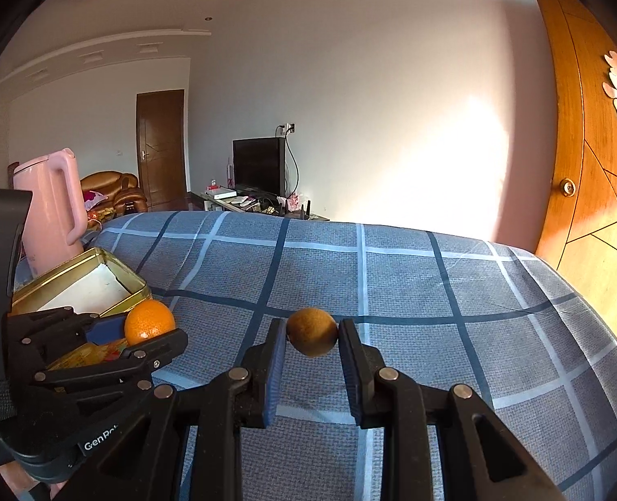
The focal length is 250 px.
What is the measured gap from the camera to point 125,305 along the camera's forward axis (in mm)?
182

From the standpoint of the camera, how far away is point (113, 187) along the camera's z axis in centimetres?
273.6

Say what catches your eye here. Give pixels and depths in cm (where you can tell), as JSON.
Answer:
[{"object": "pink kettle", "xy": [55, 209]}, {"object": "orange", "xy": [149, 322], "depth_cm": 13.5}, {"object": "tin", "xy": [138, 285]}, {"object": "small brown fruit", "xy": [312, 332], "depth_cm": 11.5}, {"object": "television", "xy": [258, 165], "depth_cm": 186.8}]

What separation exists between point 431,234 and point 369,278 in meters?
0.125

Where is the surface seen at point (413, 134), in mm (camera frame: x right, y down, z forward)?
(515, -578, 1060)

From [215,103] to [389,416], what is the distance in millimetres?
3417

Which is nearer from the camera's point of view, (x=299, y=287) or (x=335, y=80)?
(x=299, y=287)

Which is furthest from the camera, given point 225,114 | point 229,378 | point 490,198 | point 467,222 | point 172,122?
point 172,122

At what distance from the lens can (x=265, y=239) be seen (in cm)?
33.7

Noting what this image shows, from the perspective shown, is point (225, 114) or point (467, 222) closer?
point (467, 222)

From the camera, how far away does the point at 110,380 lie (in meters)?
0.078

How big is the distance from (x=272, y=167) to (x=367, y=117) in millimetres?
789

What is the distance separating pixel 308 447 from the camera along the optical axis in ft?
0.414

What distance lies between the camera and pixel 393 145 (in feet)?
3.834

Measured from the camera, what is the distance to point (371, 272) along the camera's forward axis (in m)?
0.290

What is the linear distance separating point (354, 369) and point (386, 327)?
6.57 inches

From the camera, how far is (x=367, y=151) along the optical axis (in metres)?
1.305

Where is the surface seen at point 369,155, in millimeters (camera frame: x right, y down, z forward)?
(340, -538, 1302)
